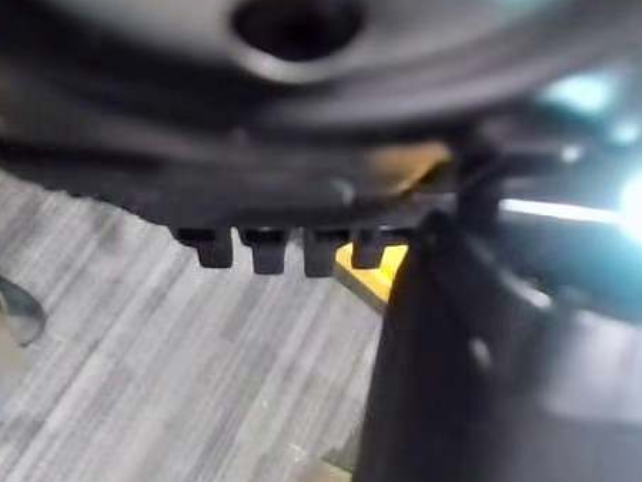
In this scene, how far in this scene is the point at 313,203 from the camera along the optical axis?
6.8 centimetres

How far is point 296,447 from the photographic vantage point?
29.89 inches

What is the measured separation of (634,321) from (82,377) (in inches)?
26.92

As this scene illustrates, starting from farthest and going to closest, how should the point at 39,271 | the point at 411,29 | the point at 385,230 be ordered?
1. the point at 39,271
2. the point at 385,230
3. the point at 411,29

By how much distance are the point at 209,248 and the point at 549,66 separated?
10.4 centimetres

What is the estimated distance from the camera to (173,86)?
47mm

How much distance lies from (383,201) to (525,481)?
0.04 m

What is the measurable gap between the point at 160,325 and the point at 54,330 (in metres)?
0.14

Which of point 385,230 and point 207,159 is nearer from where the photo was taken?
point 207,159

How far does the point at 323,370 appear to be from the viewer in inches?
33.00

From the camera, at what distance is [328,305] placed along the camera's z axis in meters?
0.83

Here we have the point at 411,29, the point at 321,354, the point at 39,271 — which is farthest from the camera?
the point at 321,354

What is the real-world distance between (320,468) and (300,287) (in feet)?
1.06

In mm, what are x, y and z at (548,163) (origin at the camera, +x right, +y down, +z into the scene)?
(28, -9, 55)

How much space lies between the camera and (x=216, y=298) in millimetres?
695

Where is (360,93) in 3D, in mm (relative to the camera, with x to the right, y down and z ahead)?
(4, -16, 49)

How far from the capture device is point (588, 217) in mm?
54

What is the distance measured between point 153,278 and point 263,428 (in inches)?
14.09

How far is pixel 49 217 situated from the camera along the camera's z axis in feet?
1.82

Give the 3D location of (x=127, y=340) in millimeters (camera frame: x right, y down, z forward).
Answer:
(-292, 150, 618)

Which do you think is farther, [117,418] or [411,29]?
[117,418]

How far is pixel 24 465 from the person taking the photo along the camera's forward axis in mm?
543
